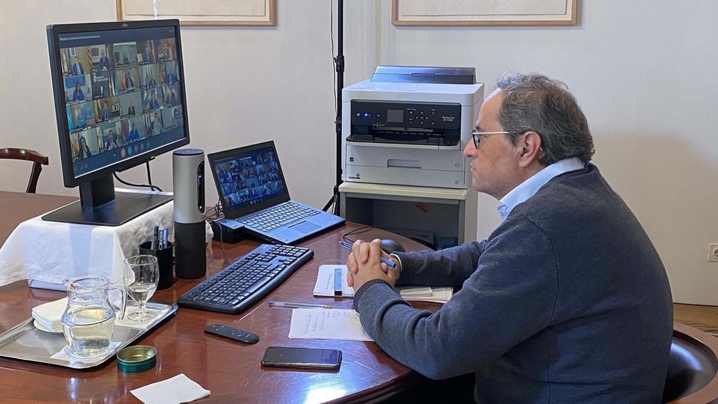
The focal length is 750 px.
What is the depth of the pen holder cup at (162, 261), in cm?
176.9
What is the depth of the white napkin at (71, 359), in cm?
138.9
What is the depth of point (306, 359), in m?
1.41
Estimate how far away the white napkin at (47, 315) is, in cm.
153.1
